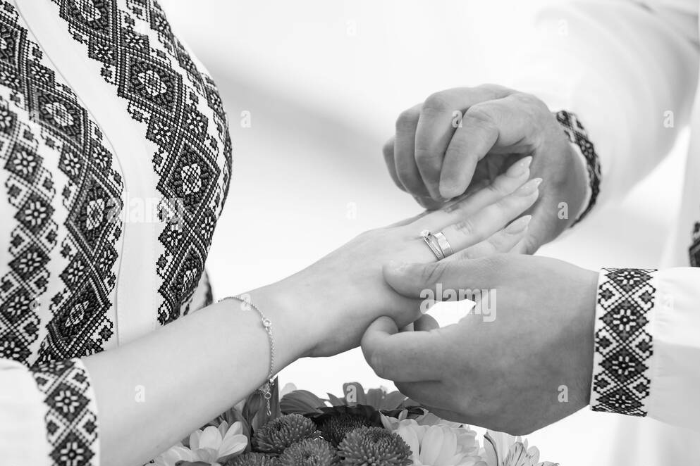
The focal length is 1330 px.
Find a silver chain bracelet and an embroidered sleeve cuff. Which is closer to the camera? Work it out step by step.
Silver chain bracelet: pixel (269, 338), depth ≈ 88.4 cm
Embroidered sleeve cuff: pixel (69, 444), depth ≈ 76.1 cm
Depths: 76.1 < 88.4
Answer: embroidered sleeve cuff
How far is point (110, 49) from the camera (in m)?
0.875
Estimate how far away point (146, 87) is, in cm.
87.7
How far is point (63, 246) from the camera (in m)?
0.811
